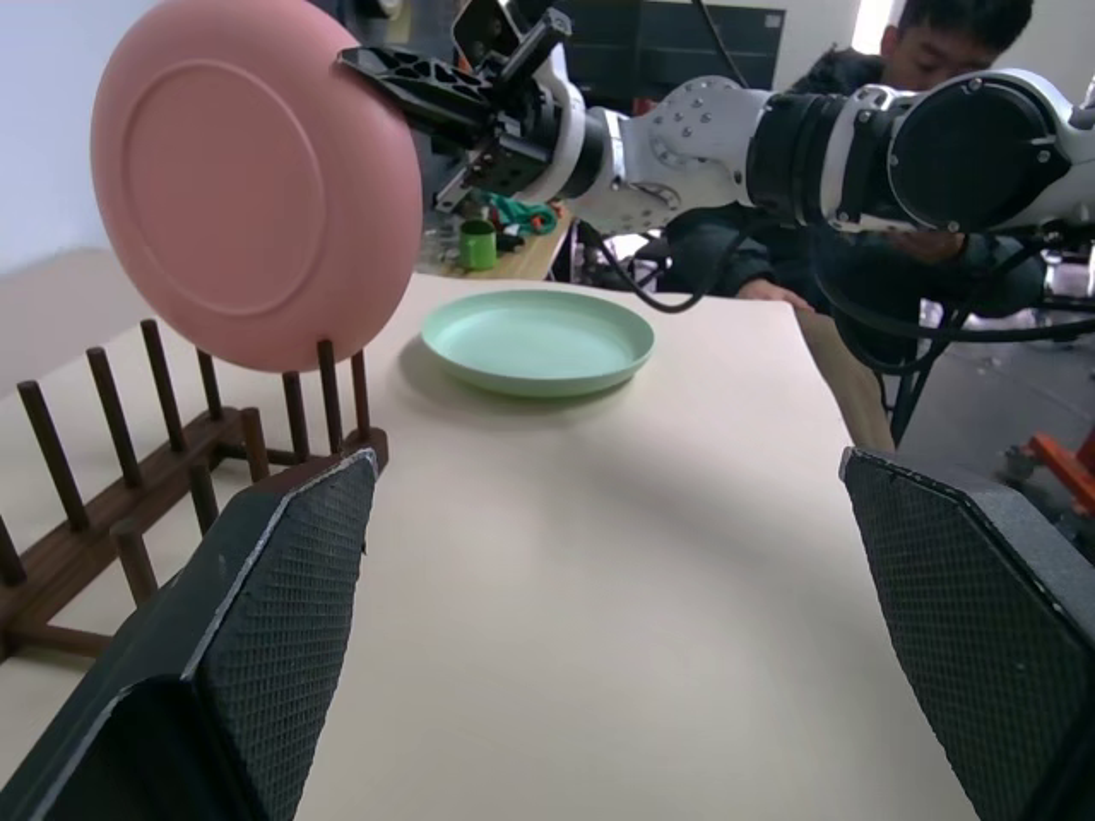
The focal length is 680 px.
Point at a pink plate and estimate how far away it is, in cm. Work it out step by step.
Position in the image: (257, 171)
Opposite edges: (94, 185), (420, 185)
Size in pixels = 420 - 94 = 326 px
Actual size ≈ 16.2 cm
Distance from the camera = focal length · actual size / size in pixels = 680 · 16.2 / 326 = 33.8 cm
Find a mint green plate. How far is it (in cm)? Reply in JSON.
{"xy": [519, 342], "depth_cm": 58.7}
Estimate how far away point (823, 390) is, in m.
0.538
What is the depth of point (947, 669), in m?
0.077
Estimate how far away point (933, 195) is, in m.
0.294
